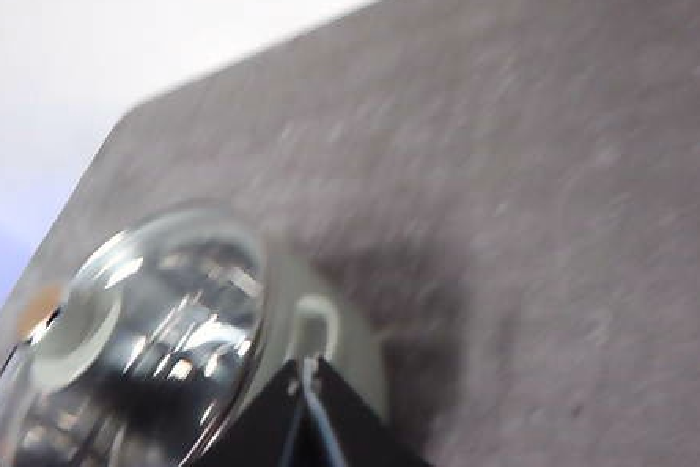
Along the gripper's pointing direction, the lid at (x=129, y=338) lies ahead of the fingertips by 32 cm.
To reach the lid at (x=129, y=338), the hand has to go left.
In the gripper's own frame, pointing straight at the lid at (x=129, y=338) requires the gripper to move down.
